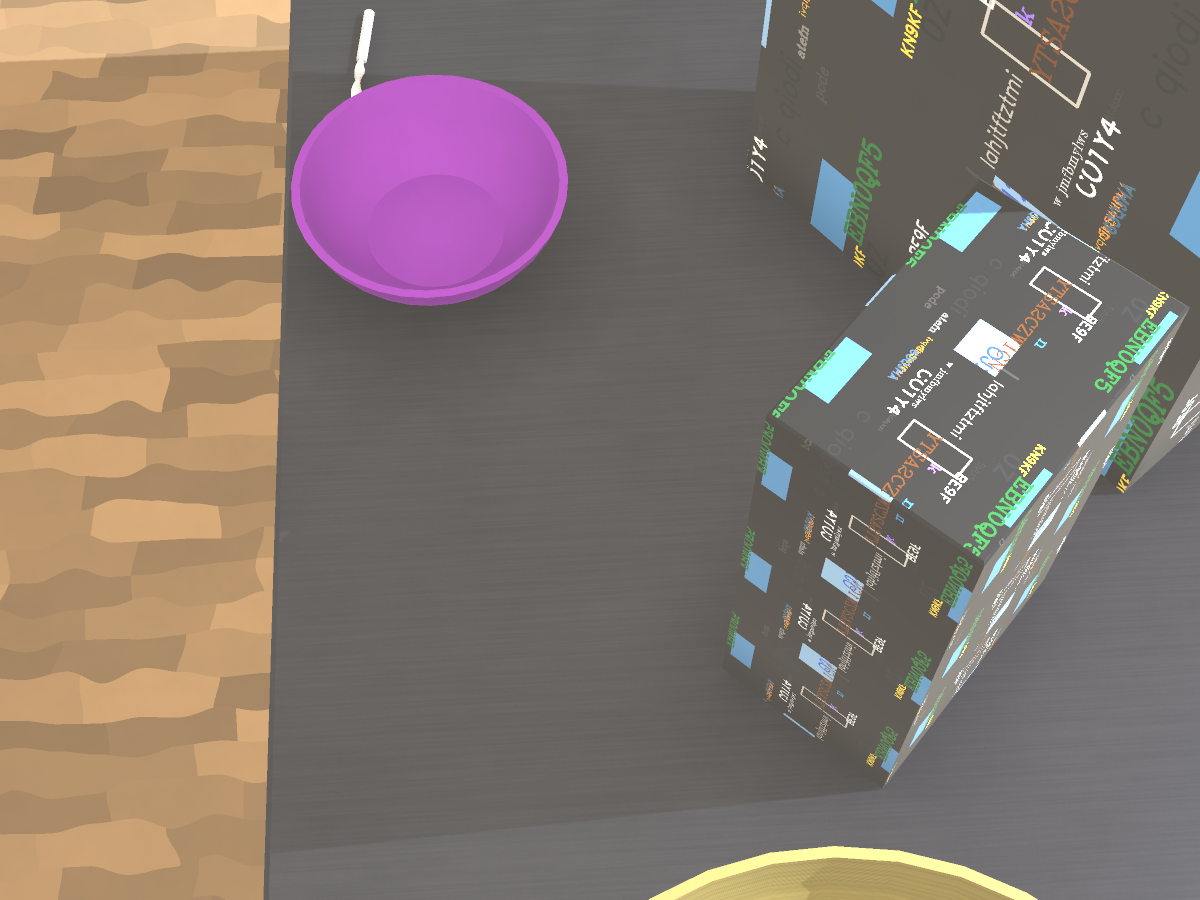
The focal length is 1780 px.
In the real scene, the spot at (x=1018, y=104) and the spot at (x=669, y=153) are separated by 17.9 centimetres, point to point.
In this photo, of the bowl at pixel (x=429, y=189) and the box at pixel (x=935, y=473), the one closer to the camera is the box.
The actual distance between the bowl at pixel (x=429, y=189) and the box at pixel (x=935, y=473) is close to 29.4 centimetres.
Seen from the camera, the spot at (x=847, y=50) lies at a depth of 56.9 centimetres.
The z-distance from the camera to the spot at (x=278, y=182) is 158.8 centimetres.
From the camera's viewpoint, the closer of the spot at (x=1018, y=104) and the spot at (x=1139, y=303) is the spot at (x=1139, y=303).
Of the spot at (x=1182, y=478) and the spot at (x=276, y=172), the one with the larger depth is the spot at (x=276, y=172).
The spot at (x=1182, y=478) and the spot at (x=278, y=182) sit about 112.4 centimetres from each other.
